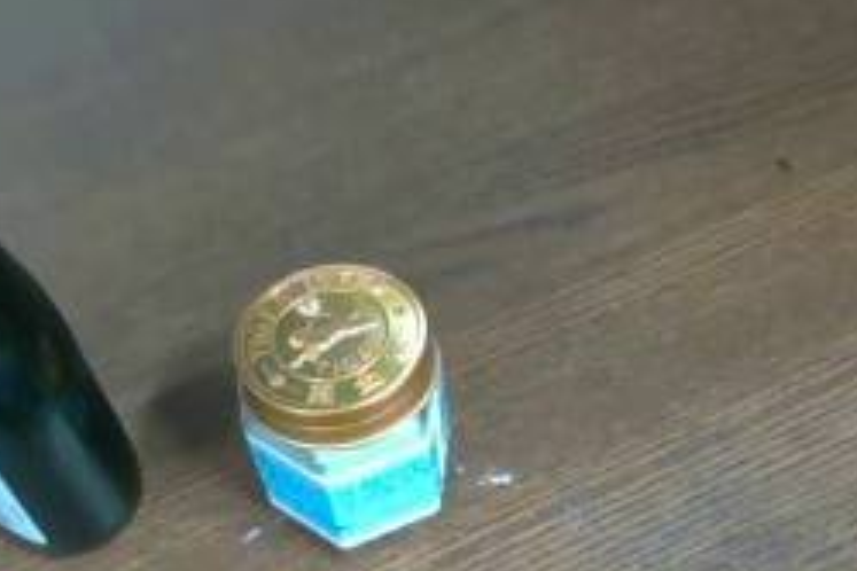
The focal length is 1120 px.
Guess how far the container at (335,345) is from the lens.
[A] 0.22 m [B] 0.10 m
[A]
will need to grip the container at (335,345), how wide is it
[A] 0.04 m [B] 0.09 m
[A]
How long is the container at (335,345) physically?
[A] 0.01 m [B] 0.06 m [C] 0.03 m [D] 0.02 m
[B]
